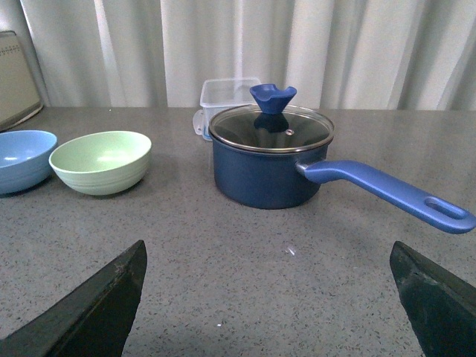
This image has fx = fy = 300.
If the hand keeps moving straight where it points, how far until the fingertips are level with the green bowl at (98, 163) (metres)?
0.345

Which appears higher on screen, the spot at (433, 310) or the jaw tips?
the jaw tips

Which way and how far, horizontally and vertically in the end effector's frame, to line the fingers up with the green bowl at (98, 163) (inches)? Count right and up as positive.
-9.2, -5.5

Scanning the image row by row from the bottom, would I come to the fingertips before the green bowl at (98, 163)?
yes

